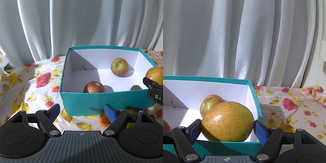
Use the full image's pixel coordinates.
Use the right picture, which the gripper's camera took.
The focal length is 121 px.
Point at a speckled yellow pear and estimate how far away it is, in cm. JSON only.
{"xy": [227, 121], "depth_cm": 11.6}
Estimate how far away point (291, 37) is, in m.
0.437
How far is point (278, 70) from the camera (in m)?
0.496
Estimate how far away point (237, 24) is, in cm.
39.5
